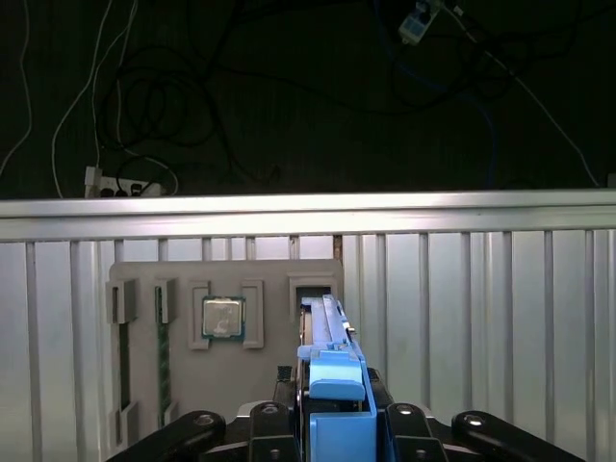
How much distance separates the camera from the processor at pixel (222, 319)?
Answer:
0.33 metres.
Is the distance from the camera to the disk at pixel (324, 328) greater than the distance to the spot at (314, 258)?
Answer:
No.
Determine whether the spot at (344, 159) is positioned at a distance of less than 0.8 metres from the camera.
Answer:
No.
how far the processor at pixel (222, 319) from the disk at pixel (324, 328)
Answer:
0.17 metres.
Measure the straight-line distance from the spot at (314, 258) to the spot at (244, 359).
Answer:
0.11 metres.
